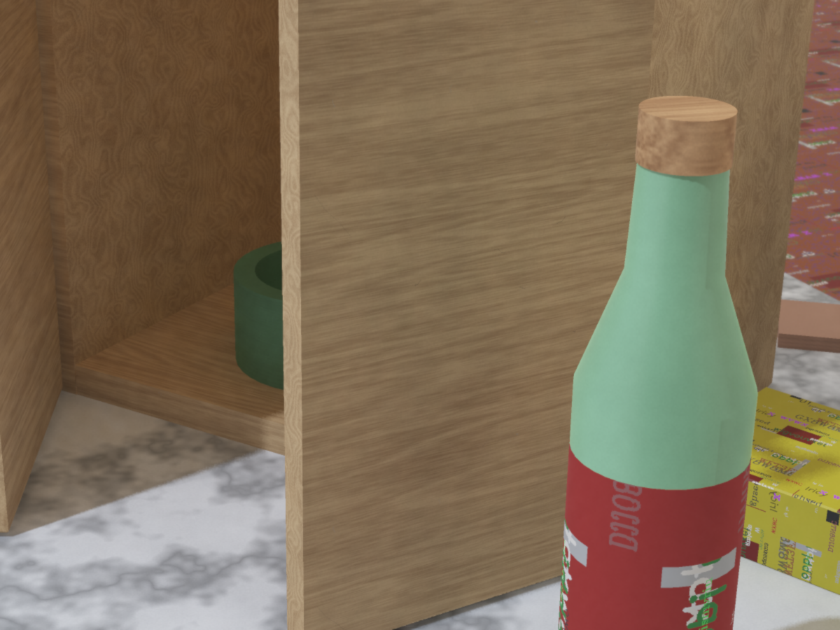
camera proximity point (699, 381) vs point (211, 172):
point (699, 381)
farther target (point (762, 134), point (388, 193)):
point (762, 134)
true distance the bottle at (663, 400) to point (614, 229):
138 millimeters
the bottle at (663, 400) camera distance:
510 millimeters
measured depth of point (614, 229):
634 millimeters
